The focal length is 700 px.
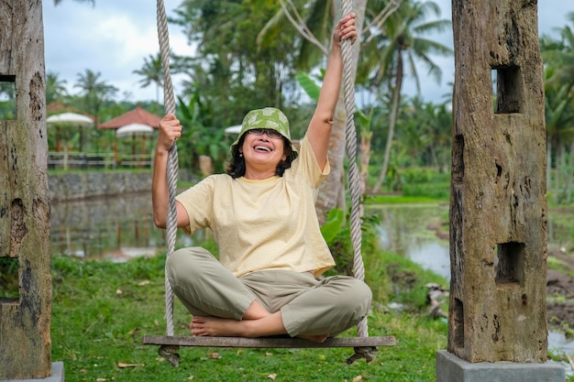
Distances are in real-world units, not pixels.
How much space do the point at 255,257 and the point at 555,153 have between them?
1026 inches

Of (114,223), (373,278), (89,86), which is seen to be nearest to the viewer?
(373,278)

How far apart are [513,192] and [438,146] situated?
35.4 meters

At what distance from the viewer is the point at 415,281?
833 cm

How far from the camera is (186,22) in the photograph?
2991 cm

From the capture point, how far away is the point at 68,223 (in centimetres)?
1458

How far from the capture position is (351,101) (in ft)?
9.39

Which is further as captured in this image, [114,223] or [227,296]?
[114,223]

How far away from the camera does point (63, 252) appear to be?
991 centimetres

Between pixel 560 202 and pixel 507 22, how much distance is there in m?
22.4

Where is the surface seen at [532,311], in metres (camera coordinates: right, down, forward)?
(0.94, 0.46, 2.68)

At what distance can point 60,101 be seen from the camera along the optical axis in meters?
27.5

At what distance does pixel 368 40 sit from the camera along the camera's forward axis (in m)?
10.7

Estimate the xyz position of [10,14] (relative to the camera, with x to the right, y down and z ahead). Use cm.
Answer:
(-106, -68, 269)

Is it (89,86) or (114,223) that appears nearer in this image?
(114,223)

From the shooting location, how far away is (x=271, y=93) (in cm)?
2600

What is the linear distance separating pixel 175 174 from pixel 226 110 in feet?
79.5

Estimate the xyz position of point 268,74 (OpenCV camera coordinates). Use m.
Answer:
(-0.70, -4.31, 25.98)

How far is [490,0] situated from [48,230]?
1922 mm

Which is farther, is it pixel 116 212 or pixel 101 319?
pixel 116 212

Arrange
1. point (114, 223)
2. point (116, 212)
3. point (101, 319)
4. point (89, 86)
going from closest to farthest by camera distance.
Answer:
point (101, 319) < point (114, 223) < point (116, 212) < point (89, 86)

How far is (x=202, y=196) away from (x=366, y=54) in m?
20.9

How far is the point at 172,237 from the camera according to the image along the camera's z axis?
9.23ft
